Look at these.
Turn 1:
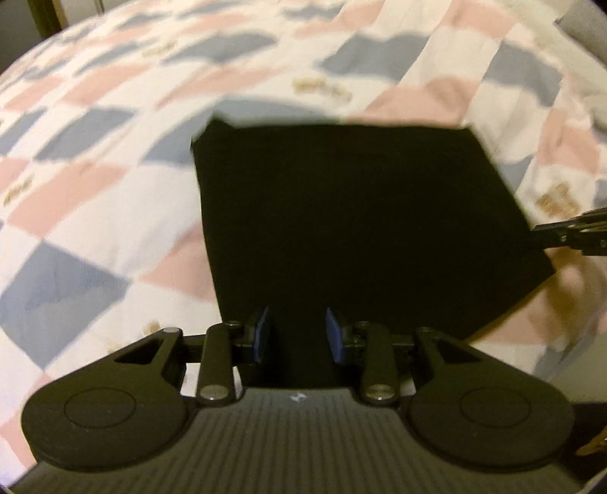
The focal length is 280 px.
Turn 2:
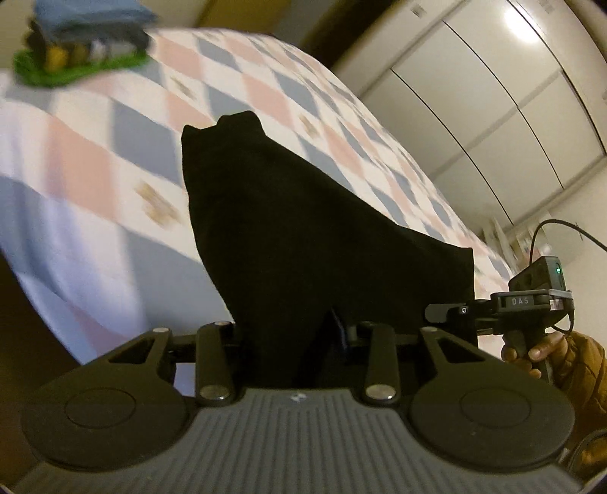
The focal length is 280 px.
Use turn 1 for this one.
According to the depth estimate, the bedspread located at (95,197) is 242 mm from the camera.
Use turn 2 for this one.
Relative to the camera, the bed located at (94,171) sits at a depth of 318 mm.
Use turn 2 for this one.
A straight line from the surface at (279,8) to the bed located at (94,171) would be 2440 mm long.
